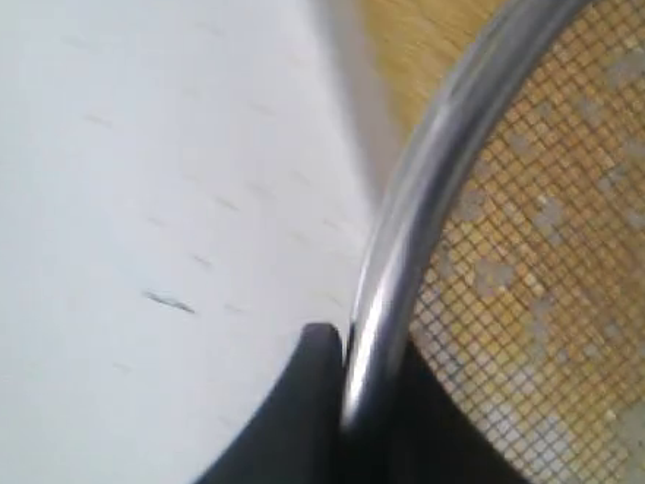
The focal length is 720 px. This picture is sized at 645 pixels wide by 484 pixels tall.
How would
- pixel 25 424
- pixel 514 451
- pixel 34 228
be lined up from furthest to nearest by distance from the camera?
1. pixel 25 424
2. pixel 34 228
3. pixel 514 451

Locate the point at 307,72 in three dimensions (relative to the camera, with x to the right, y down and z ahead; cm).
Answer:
(-0.4, -4.8, 20.0)

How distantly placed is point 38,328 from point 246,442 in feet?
0.52

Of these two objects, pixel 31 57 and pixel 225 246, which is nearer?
pixel 31 57

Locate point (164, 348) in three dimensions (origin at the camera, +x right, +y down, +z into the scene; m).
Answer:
(-0.048, 0.033, 0.227)

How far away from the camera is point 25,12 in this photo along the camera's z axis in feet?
0.63

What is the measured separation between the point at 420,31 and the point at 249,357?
112 millimetres

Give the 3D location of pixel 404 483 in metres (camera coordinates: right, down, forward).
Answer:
(0.008, 0.024, 0.075)

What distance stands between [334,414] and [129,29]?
14.2 cm

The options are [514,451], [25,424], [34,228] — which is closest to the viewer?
[514,451]

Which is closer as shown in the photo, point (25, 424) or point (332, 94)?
point (332, 94)

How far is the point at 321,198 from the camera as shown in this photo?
21.2 centimetres

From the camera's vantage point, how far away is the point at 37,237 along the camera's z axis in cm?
21.4

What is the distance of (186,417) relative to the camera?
0.772 ft

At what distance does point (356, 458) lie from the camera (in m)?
0.09

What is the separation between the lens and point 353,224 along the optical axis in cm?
21.6

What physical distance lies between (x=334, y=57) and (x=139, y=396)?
0.12 m

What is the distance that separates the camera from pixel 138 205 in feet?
0.69

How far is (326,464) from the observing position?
0.08 meters

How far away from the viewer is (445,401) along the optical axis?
0.300 ft

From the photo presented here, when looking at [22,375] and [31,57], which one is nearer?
[31,57]

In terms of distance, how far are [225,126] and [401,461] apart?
142mm

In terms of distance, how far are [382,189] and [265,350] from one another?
63mm
